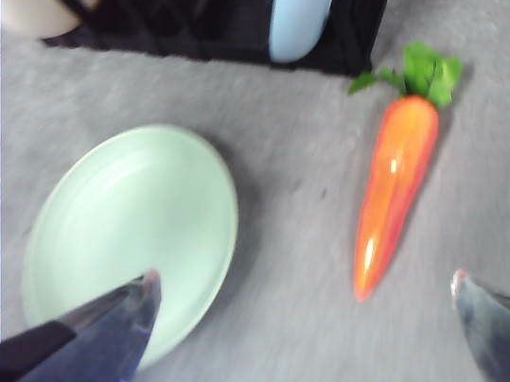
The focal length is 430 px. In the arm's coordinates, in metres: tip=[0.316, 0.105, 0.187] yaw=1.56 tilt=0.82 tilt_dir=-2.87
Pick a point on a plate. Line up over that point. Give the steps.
Plate: pixel (132, 234)
Spot straight below the gripper: (379, 337)
Error right in the image ~ -0.213 m
Error up in the image ~ 0.090 m
Image right, in the arm's axes = (cos(yaw), sin(yaw)) = (cos(1.56), sin(1.56)) = (0.011, 1.000)
Image up, in the arm's axes = (-sin(yaw), cos(yaw)) = (-1.000, 0.011)
Move = error right * image right + error up * image up = -0.213 * (0.011, 1.000) + 0.090 * (-1.000, 0.011) = (-0.092, -0.212) m
Goal = tip + move = (0.316, 0.105) + (-0.092, -0.212) = (0.224, -0.107) m
Distance to move = sqrt((-0.092)**2 + (-0.212)**2) = 0.231 m
Lined up before moving (within 0.02 m)? 0.231 >= 0.02, so no
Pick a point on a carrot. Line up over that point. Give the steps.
Carrot: pixel (392, 191)
Spot straight below the gripper: (379, 337)
Error right in the image ~ 0.017 m
Error up in the image ~ 0.092 m
Image right, in the arm's axes = (cos(yaw), sin(yaw)) = (cos(1.56), sin(1.56)) = (0.011, 1.000)
Image up, in the arm's axes = (-sin(yaw), cos(yaw)) = (-1.000, 0.011)
Move = error right * image right + error up * image up = 0.017 * (0.011, 1.000) + 0.092 * (-1.000, 0.011) = (-0.092, 0.018) m
Goal = tip + move = (0.316, 0.105) + (-0.092, 0.018) = (0.224, 0.123) m
Distance to move = sqrt((-0.092)**2 + 0.018**2) = 0.094 m
Lined up before moving (within 0.02 m)? 0.094 >= 0.02, so no
